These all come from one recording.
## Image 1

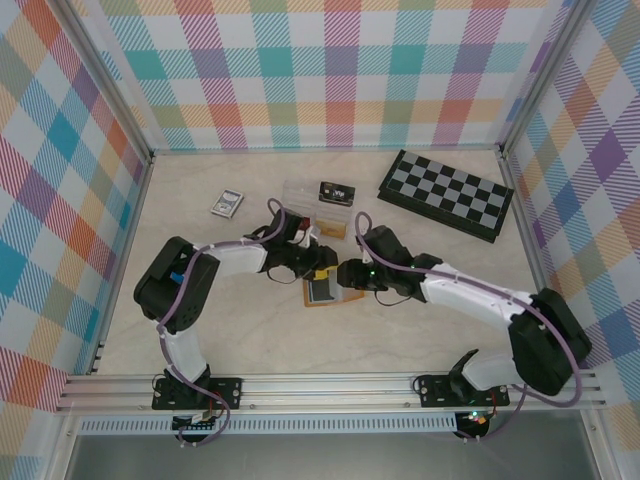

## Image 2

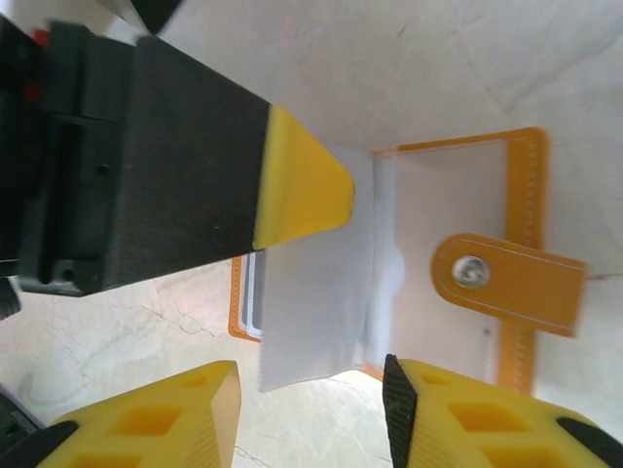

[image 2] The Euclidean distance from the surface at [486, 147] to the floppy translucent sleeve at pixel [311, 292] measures 9.2 centimeters.
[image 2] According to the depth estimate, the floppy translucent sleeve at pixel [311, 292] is 14.9 centimeters from the camera.
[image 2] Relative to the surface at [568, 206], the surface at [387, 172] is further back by 3.6 centimeters.
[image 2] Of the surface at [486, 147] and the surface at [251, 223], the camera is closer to the surface at [251, 223].
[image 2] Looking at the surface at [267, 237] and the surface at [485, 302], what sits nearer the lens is the surface at [267, 237].
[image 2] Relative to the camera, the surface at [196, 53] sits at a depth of 24.6 centimeters.
